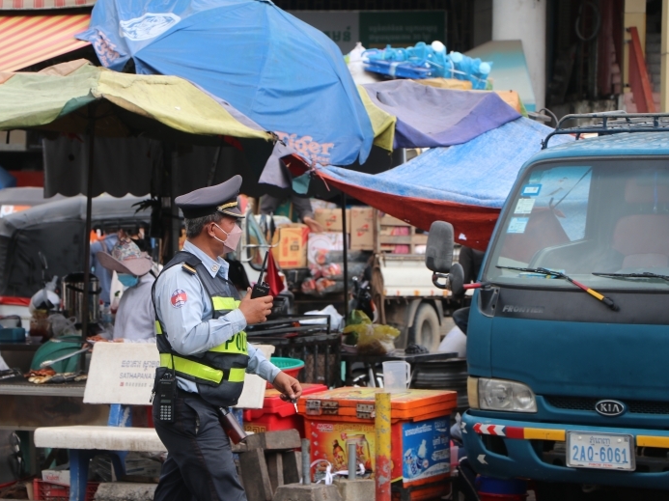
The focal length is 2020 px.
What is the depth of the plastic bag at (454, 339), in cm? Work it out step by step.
Opposite edges: (458, 326), (458, 356)
Real size ≈ 26.4 cm
Size in pixels = 356 - 326 = 30 px
Distance = focal length · real size / size in pixels = 2020 · 26.4 / 30 = 1777.6 cm
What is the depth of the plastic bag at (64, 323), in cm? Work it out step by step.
Opposite edges: (48, 331), (80, 331)
Real size ≈ 32.7 cm
Size in pixels = 80 - 48 = 32 px
Distance = focal length · real size / size in pixels = 2020 · 32.7 / 32 = 2064.2 cm
